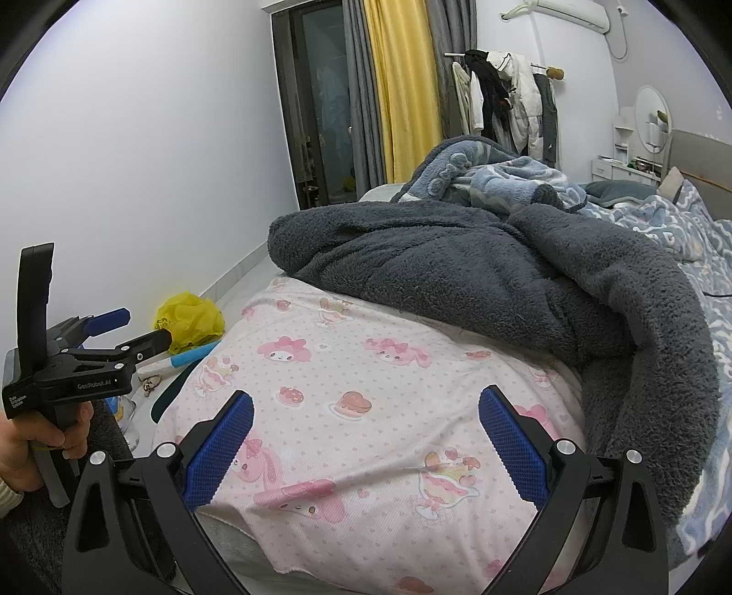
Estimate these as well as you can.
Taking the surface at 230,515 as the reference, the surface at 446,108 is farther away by 1.306 m.
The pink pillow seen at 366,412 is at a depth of 0.239 m.
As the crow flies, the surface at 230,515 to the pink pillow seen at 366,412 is 0.153 m.
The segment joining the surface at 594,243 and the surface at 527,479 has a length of 0.237 m.
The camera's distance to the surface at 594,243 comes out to 0.194 m.
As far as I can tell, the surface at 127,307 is 0.885 m from the camera.
